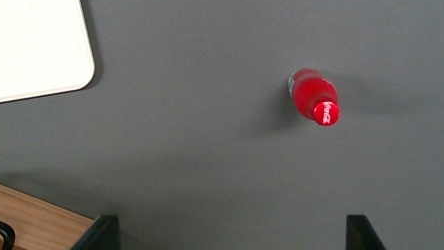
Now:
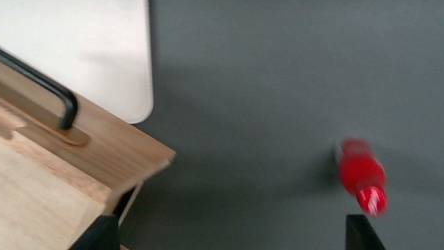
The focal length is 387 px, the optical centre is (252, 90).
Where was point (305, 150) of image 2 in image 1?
[258, 89]
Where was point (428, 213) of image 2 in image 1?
[384, 132]
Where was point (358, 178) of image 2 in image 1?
[311, 97]
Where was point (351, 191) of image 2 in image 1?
[306, 113]
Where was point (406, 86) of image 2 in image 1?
[347, 10]
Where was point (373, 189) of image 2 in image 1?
[326, 104]
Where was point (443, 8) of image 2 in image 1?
out of view
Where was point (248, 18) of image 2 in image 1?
out of view
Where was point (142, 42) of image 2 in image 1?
[72, 2]
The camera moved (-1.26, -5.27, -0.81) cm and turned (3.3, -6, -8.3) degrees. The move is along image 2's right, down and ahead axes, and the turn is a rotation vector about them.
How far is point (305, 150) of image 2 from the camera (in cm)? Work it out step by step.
Match in image 1: (258, 89)
Lens distortion: small
Without the rotation = (258, 89) rotated by (-3.3, 6, 8.3) degrees = (297, 115)
Parallax in y = 115 - 150 = -35 px
Pixels from centre = 115 - 90 = 25 px
Depth = (focal length · move down - pixels from centre · move ahead) / parallax = (387 · (-5.27) - 25 · (-0.81)) / (-35) = (-2039.49 - (-20.25)) / (-35) = -2019.24 / (-35) = 57.7 cm
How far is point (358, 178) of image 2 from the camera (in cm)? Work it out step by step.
Match in image 1: (311, 97)
Lens distortion: small
Without the rotation = (311, 97) rotated by (-3.3, 6, 8.3) degrees = (350, 131)
Parallax in y = 131 - 178 = -47 px
Pixels from centre = 131 - 90 = 41 px
Depth = (focal length · move down - pixels from centre · move ahead) / parallax = (387 · (-5.27) - 41 · (-0.81)) / (-47) = (-2039.49 - (-33.21)) / (-47) = -2006.28 / (-47) = 42.7 cm
